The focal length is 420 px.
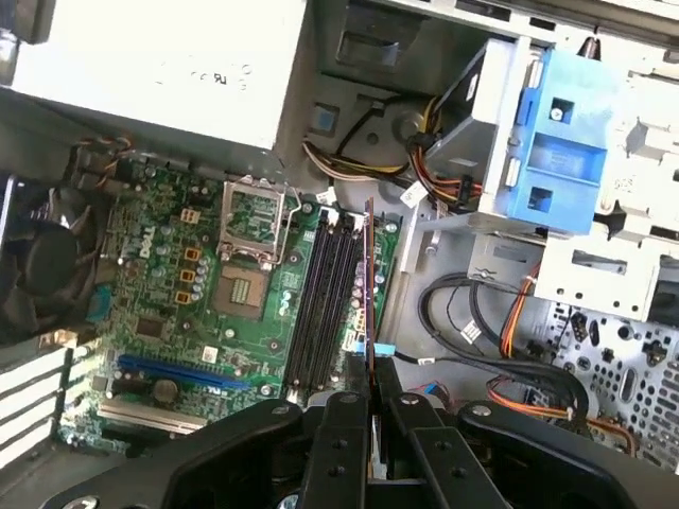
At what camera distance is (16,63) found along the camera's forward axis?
0.200 metres

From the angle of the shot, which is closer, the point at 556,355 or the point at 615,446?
the point at 615,446

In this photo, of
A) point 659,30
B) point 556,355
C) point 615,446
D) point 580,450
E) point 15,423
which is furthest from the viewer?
point 556,355

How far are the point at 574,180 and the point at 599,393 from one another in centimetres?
17.5

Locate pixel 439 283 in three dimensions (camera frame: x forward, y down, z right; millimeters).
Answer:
(362, 21, 86)

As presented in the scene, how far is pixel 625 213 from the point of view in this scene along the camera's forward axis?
0.676 feet

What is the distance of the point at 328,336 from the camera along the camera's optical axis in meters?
0.349

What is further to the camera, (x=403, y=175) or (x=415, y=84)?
(x=403, y=175)

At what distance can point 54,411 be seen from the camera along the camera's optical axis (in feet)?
1.138

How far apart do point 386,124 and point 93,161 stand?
0.750 ft

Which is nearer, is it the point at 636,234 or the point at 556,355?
the point at 636,234

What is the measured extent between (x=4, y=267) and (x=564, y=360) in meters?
0.382

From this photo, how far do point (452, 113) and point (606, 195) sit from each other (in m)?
0.097

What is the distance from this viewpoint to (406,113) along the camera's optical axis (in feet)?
1.176

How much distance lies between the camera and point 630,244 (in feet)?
0.694

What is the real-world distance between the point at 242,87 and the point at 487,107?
0.121 metres

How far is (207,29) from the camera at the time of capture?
0.666 feet

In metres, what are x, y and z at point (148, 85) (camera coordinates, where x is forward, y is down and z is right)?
(0.203, -0.085, -0.094)

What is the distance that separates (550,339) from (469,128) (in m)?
0.229

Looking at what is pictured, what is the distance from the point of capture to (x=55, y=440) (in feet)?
1.147

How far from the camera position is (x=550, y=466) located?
91mm

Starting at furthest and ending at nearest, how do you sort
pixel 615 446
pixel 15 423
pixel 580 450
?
pixel 15 423, pixel 615 446, pixel 580 450

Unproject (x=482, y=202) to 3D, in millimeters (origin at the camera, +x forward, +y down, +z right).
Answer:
(209, -29, 71)
